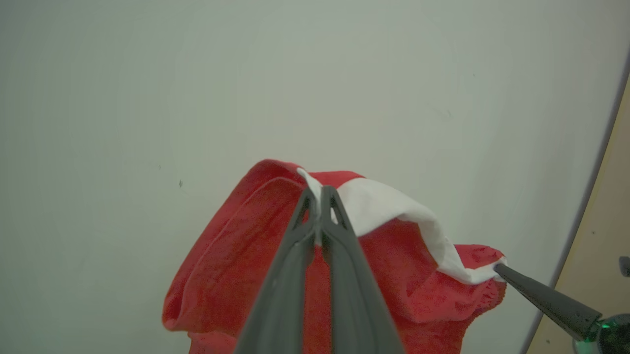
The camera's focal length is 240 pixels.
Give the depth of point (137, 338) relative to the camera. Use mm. 291 millimeters.
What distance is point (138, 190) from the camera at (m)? 0.277 meters.
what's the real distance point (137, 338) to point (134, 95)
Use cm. 29.7 centimeters.
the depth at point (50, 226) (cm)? 24.2 centimeters.
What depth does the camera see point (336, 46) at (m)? 0.357 meters.
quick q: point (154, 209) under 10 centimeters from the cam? Nope.
